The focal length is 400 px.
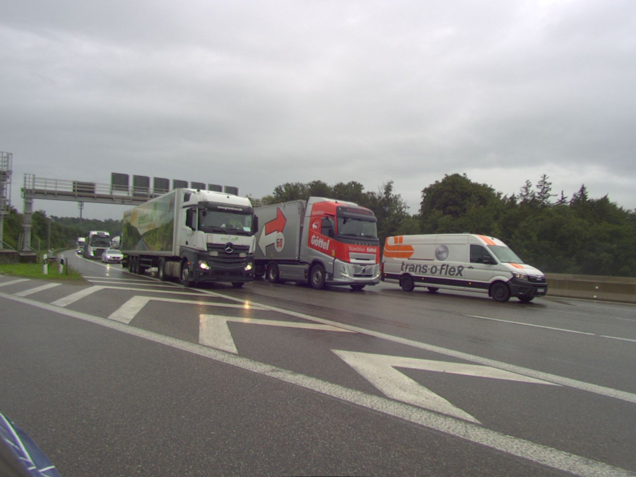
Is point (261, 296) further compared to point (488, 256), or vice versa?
point (488, 256)

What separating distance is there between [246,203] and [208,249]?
8.15ft

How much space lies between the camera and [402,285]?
18.1 metres

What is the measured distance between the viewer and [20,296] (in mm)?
10708

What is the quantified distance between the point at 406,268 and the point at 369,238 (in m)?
2.36

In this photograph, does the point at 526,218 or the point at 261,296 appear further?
the point at 526,218

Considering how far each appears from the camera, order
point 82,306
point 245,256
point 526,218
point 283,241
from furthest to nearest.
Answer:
point 526,218
point 283,241
point 245,256
point 82,306

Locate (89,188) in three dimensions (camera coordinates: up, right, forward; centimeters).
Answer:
(446, -2103, 3712)

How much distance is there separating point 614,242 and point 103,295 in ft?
275

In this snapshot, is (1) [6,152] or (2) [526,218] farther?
(2) [526,218]

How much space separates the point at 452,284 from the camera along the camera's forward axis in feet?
52.1

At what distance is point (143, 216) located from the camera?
22.2m

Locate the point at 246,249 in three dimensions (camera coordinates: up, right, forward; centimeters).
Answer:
(-44, -287, 1593)

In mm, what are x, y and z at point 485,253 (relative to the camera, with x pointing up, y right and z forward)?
(-560, 6342, 14836)

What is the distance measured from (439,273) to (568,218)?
222 ft

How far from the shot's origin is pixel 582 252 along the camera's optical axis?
73629mm

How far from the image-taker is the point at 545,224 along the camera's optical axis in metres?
72.4

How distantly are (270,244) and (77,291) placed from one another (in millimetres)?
9494

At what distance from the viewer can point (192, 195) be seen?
15701 mm

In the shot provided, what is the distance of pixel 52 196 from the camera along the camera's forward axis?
35724 millimetres

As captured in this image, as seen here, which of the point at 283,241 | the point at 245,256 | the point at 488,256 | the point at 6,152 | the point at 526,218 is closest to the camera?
the point at 488,256

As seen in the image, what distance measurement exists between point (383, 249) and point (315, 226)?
13.5 ft

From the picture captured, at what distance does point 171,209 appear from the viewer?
17.4m
